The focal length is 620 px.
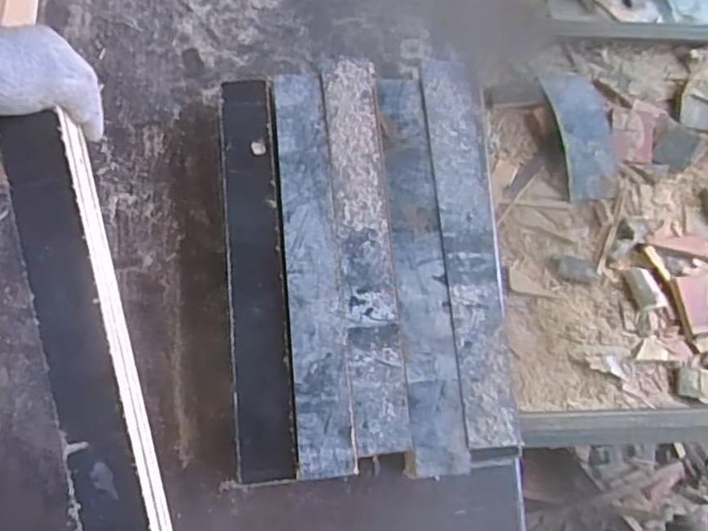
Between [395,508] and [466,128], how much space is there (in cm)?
36.7

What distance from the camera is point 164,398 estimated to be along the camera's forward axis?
57.7cm

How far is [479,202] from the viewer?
597 mm

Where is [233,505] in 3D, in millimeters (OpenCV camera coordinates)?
(-108, 214, 556)

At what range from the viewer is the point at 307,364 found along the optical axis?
1.753 feet

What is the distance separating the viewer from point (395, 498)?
0.567 m

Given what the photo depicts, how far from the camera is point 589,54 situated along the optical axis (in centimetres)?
79.3

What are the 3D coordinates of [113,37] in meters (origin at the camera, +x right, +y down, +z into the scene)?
(-0.267, -0.253, 0.687)

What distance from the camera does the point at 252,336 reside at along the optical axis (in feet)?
1.795

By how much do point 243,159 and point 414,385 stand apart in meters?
0.265

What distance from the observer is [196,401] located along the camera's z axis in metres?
0.580

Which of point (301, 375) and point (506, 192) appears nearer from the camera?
point (301, 375)

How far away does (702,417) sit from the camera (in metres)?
0.653

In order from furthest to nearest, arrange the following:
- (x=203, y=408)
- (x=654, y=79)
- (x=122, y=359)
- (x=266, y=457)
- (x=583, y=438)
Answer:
(x=654, y=79)
(x=583, y=438)
(x=203, y=408)
(x=266, y=457)
(x=122, y=359)

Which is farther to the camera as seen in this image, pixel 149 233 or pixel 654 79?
pixel 654 79

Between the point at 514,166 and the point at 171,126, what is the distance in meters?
0.399

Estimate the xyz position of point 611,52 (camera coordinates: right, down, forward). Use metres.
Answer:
(0.325, -0.270, 0.793)

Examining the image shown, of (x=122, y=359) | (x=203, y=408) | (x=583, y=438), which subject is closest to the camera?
(x=122, y=359)

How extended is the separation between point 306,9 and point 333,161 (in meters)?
0.229

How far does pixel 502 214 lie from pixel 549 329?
14.4cm

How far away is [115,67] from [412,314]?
0.426m

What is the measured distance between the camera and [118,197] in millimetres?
634
